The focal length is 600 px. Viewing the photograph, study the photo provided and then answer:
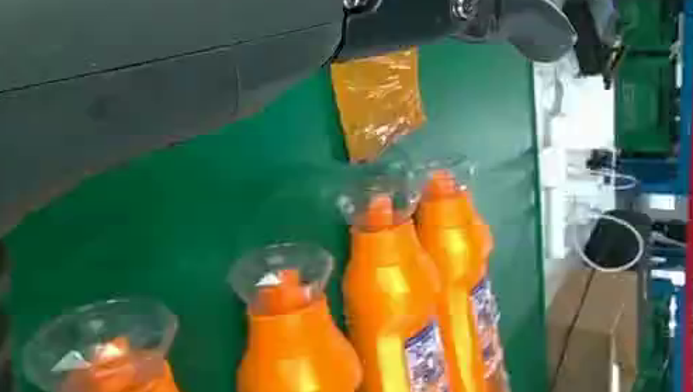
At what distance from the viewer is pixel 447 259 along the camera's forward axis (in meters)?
0.52

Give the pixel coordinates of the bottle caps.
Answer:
(101, 340)

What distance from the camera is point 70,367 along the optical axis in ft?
0.90

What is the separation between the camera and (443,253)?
0.52m

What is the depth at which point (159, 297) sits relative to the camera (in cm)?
35.2
